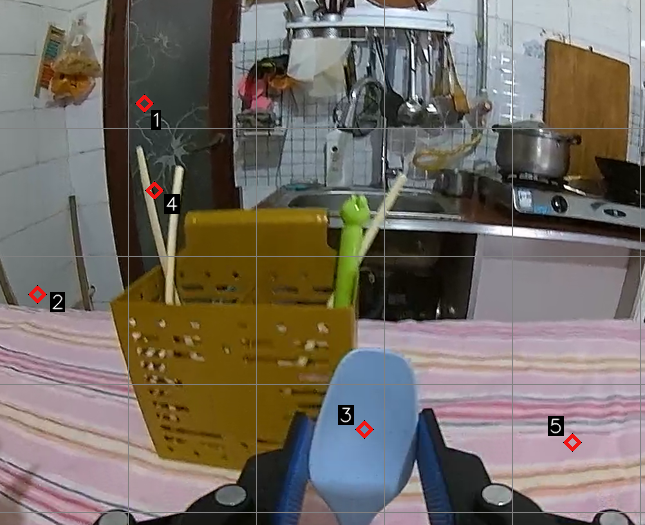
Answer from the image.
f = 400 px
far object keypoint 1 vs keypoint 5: keypoint 1
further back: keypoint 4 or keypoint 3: keypoint 4
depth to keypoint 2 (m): 1.391
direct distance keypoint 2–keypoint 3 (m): 1.797
